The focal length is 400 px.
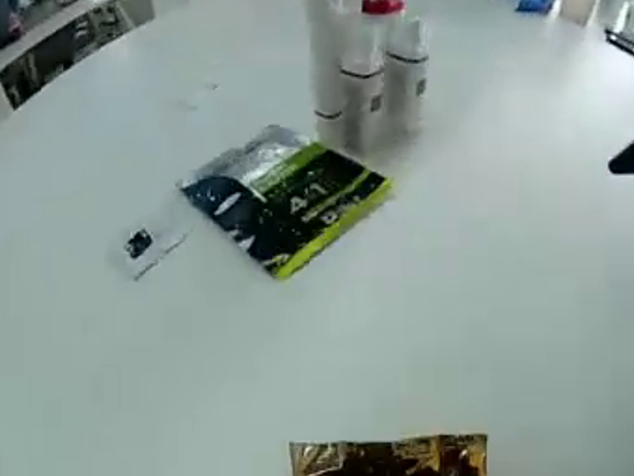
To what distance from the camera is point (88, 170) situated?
40.5cm

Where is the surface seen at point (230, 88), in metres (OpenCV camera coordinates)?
(-0.112, -0.189, 0.462)

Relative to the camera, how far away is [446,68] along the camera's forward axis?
45.7 cm

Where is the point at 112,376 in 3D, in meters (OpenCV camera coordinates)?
(-0.148, 0.086, 0.239)

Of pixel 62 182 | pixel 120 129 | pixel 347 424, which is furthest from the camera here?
pixel 120 129

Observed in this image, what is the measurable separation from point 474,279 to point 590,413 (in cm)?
11.9

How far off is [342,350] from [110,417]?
6.49 inches

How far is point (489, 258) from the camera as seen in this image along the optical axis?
0.26 m

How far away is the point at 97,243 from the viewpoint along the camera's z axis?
324 mm

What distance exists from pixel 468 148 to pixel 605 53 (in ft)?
1.75

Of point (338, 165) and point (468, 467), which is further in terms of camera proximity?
point (338, 165)

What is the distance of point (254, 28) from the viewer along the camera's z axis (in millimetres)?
614

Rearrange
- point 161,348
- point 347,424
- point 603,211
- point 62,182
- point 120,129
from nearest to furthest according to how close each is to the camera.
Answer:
1. point 347,424
2. point 161,348
3. point 603,211
4. point 62,182
5. point 120,129

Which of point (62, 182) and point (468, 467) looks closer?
point (468, 467)

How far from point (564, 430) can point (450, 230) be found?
162 mm

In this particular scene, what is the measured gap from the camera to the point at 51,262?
0.32 metres

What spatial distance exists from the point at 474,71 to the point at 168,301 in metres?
0.44

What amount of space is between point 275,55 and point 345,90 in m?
0.27

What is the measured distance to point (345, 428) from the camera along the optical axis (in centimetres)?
20.0

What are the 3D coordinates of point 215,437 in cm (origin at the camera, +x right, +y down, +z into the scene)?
(-6.4, 11.2, 20.5)

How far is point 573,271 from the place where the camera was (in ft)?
0.81

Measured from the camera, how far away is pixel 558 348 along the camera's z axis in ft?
0.69

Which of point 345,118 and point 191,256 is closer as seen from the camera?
point 191,256
